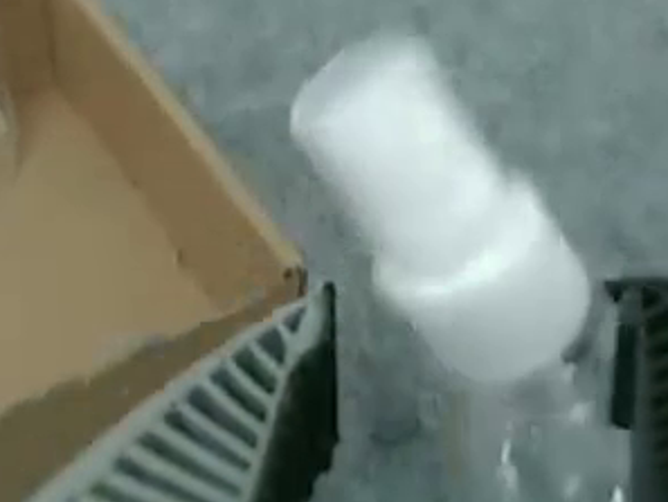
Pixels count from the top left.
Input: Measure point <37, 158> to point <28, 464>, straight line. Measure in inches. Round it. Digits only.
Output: 6
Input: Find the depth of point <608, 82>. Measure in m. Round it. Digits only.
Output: 0.41
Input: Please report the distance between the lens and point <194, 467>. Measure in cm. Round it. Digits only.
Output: 10
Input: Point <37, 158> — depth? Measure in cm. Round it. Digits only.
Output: 37
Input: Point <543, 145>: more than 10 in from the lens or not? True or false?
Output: true
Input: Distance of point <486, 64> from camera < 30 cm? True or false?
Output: false
